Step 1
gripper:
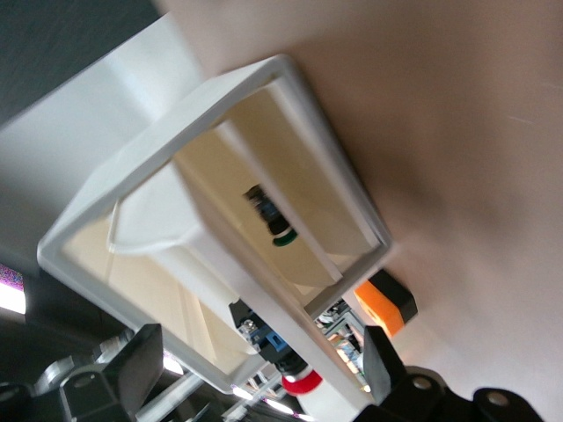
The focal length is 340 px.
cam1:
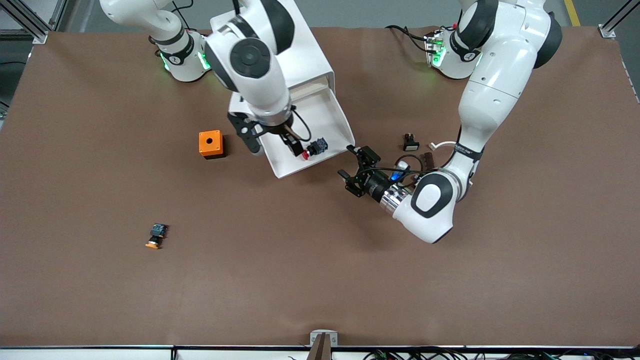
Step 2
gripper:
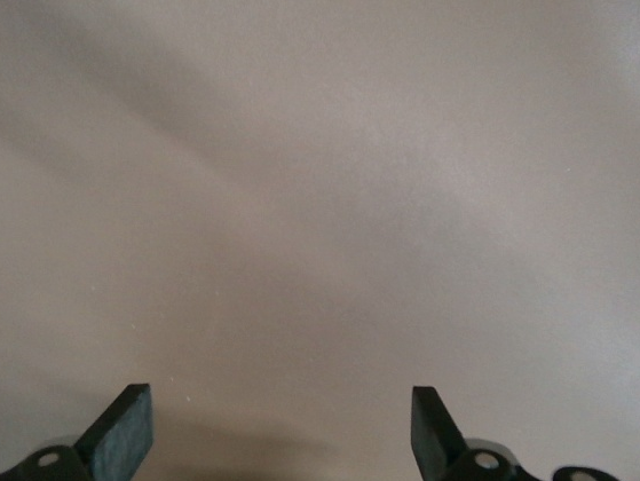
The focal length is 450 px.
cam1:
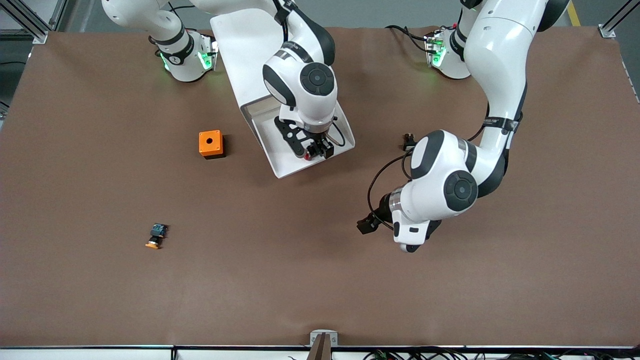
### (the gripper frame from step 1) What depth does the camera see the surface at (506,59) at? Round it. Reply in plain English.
15 cm or so.

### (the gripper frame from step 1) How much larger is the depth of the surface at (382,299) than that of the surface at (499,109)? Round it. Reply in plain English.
Close to 39 cm.

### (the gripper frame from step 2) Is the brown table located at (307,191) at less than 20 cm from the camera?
No.

